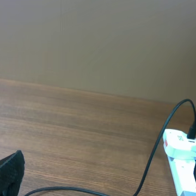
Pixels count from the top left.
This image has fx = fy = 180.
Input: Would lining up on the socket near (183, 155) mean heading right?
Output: yes
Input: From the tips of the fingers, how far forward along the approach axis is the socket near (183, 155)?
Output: 18.6 cm
